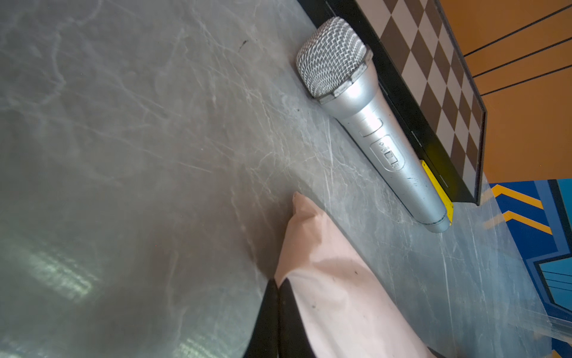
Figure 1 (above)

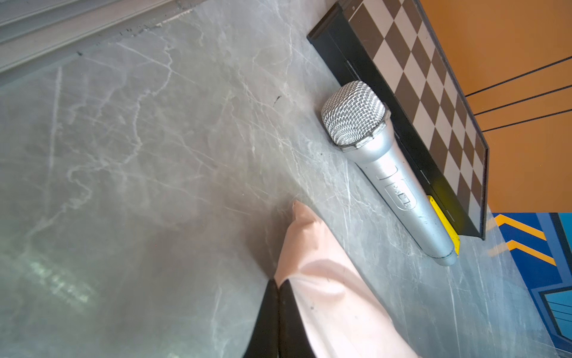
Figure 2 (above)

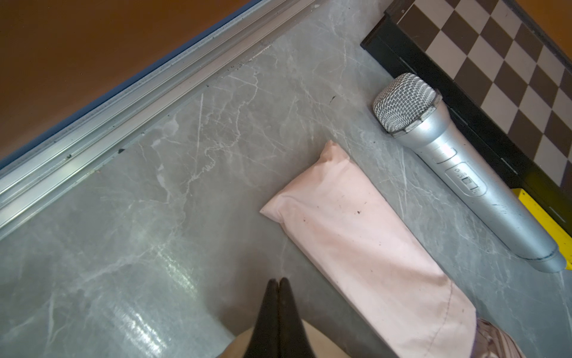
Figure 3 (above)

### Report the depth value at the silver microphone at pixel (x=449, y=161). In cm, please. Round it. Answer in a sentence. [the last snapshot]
The depth is 18 cm.

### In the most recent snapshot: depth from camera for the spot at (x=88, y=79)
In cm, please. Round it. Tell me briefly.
Depth: 19 cm.

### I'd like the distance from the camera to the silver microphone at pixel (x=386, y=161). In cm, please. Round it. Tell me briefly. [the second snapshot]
Around 17 cm.

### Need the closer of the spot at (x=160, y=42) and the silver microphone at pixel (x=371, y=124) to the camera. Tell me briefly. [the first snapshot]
the spot at (x=160, y=42)

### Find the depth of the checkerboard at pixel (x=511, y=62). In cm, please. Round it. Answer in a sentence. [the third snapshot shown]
It's 21 cm away.

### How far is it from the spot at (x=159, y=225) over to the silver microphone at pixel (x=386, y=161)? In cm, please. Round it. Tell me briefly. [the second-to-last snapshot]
approx 17 cm

